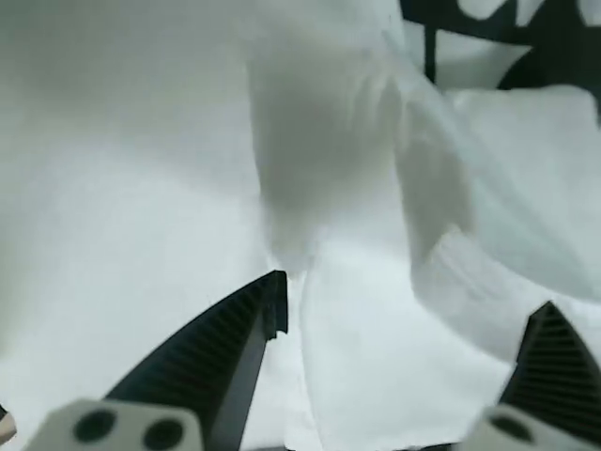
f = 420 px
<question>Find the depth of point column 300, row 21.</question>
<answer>The depth is 11.6 cm.</answer>
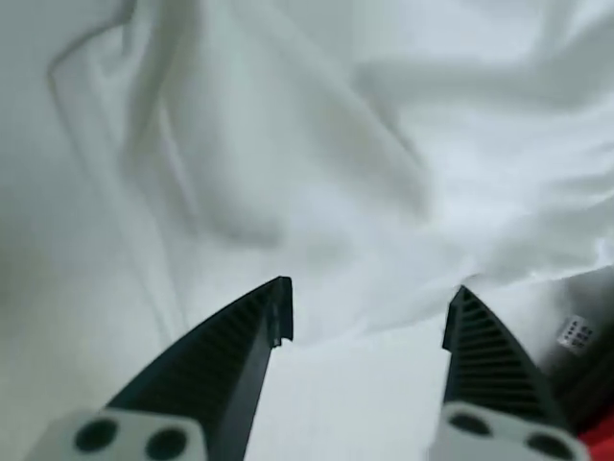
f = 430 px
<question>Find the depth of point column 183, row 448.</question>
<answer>The depth is 7.1 cm.</answer>
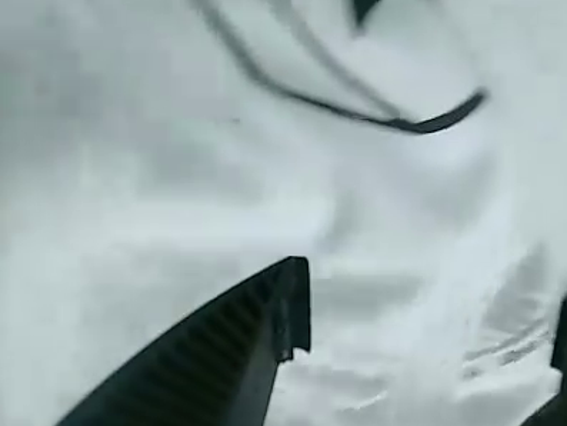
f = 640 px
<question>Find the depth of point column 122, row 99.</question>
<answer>The depth is 19.2 cm.</answer>
